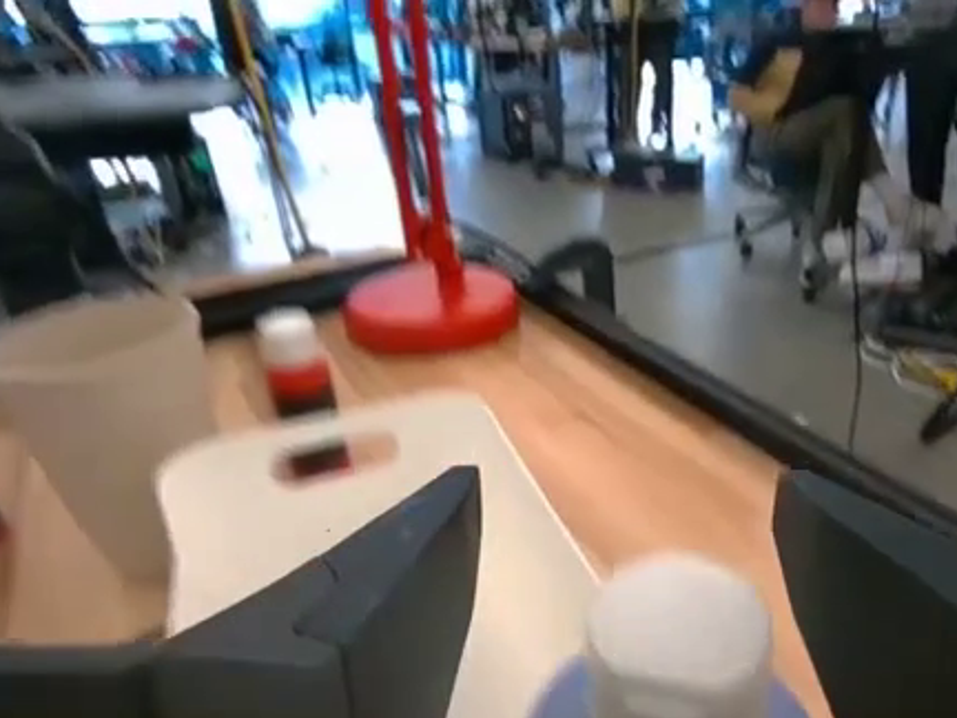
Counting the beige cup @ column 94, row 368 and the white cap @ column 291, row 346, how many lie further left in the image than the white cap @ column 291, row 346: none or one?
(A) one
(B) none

A

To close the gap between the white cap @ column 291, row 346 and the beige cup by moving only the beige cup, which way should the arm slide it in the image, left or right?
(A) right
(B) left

A

